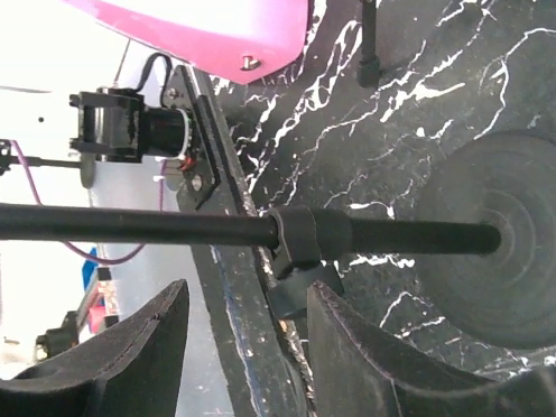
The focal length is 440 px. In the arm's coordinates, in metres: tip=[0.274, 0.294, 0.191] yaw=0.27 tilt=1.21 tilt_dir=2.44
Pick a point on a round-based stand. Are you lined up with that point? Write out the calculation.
Round-based stand: pixel (536, 294)
Spot straight below the gripper: (295, 286)
Gap right in the picture ≈ 0.021 m
Gap up in the picture ≈ -0.011 m
Picture right, in the arm's axes = (cos(yaw), sin(yaw)) = (cos(0.27), sin(0.27)) = (0.964, 0.267)
Picture up, in the arm's axes = (-sin(yaw), cos(yaw)) = (-0.267, 0.964)
Move = gap right * picture right + gap up * picture up = 0.021 * (0.964, 0.267) + (-0.011) * (-0.267, 0.964) = (0.023, -0.005) m
Goal = tip + move = (0.274, 0.294) + (0.023, -0.005) = (0.297, 0.289) m
Length of the move = sqrt(0.023^2 + (-0.005)^2) = 0.024 m
Lined up (within 0.02 m)? 0.024 >= 0.02, so no
